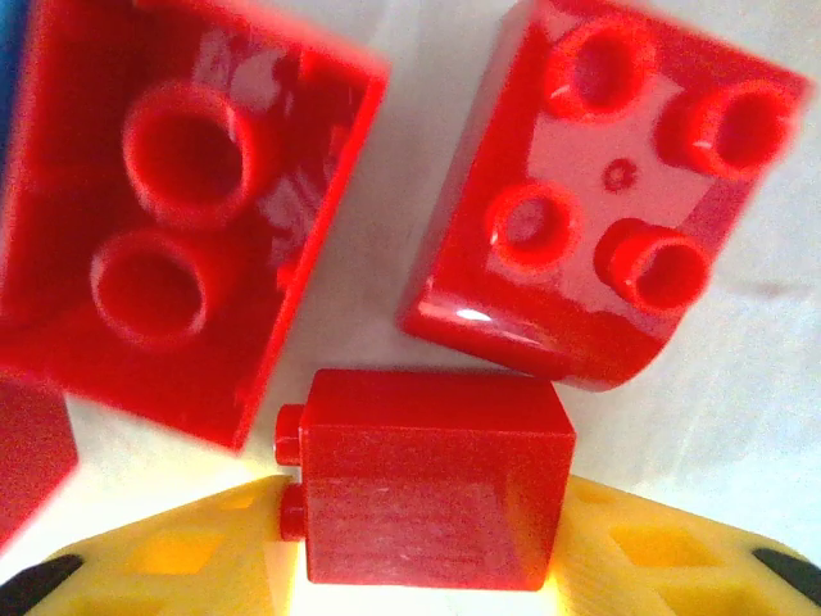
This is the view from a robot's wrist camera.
- I'm curious how wide the small red brick at pixel (x=430, y=469) is.
Options: 39 millimeters | 81 millimeters
- 39 millimeters
